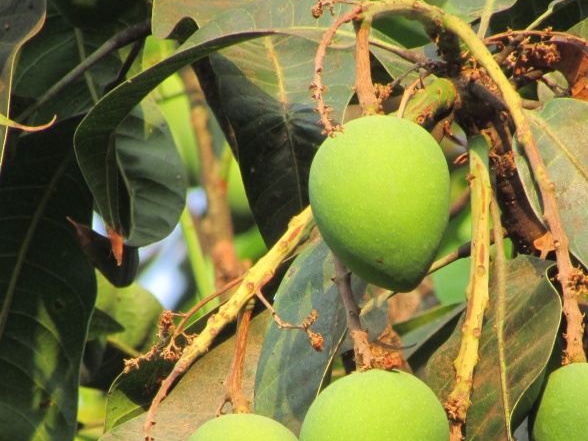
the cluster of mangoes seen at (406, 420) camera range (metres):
0.730
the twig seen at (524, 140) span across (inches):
0.3
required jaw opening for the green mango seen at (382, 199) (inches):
2.6
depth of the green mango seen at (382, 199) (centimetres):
74.4
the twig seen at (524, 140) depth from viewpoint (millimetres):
808
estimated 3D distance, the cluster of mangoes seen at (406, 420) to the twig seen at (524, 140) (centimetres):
17.1
